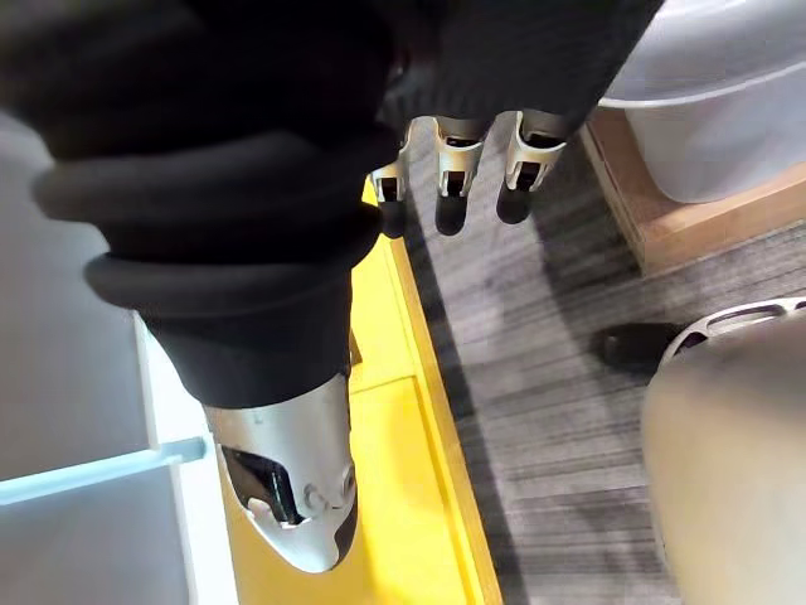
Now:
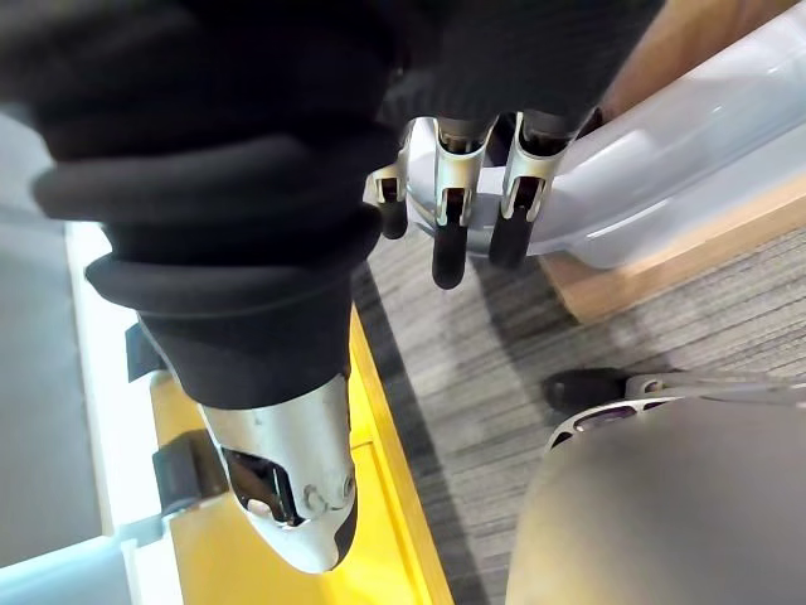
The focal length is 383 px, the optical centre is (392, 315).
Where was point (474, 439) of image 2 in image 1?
[512, 387]
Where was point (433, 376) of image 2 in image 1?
[476, 323]
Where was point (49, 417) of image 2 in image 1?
[101, 338]
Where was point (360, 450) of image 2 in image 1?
[403, 383]
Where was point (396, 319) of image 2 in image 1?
[440, 263]
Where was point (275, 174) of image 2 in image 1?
on the gripper
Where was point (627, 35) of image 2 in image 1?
on the gripper
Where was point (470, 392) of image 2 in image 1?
[513, 341]
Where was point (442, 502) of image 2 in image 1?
[474, 445]
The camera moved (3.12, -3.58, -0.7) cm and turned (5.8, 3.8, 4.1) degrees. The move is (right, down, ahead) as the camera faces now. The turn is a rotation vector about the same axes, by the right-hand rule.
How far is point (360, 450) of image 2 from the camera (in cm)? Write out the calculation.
In image 1: (403, 383)
Lens distortion: small
Corrected for the turn = (403, 383) rotated by (-5.8, -3.8, -4.1) degrees = (384, 424)
Parallax in y = 424 - 450 = -26 px
Pixels from centre = 424 - 315 = 109 px
Depth = (focal length * move down - pixels from centre * move ahead) / parallax = (383 * (-3.58) - 109 * (-0.7)) / (-26) = (-1371.14 - (-76.3)) / (-26) = -1294.84 / (-26) = 49.8 cm
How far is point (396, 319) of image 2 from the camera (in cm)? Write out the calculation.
In image 1: (440, 263)
Lens distortion: small
Corrected for the turn = (440, 263) rotated by (-5.8, -3.8, -4.1) degrees = (412, 300)
Parallax in y = 300 - 319 = -19 px
Pixels from centre = 300 - 315 = -15 px
Depth = (focal length * move down - pixels from centre * move ahead) / parallax = (383 * (-3.58) - (-15) * (-0.7)) / (-19) = (-1371.14 - 10.5) / (-19) = -1381.64 / (-19) = 72.7 cm
